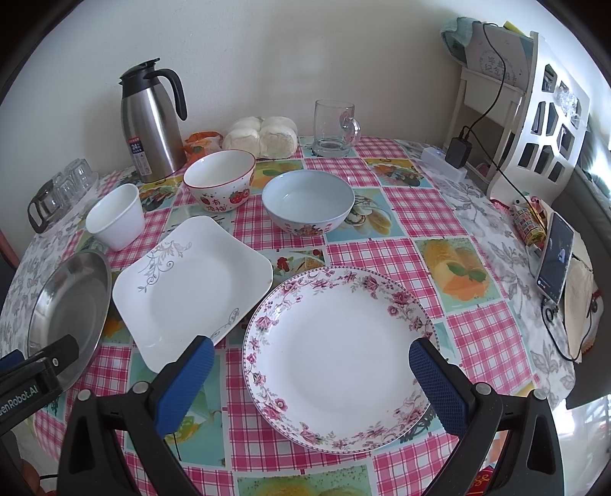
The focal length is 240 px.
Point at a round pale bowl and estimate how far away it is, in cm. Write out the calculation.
Pixel: (304, 202)
Edge pixels: (262, 202), (353, 202)
Size in pixels = 353 - 262 = 91 px
Physical size: about 11.3 cm
Distance from the camera = focal length * physical size / size in pixels = 240 * 11.3 / 91 = 29.8 cm
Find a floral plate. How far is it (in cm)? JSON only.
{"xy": [327, 372], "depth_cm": 20.4}
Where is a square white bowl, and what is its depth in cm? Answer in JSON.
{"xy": [198, 283], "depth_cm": 25.6}
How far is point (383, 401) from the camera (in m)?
0.184
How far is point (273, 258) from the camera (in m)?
0.289
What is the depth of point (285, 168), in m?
0.417
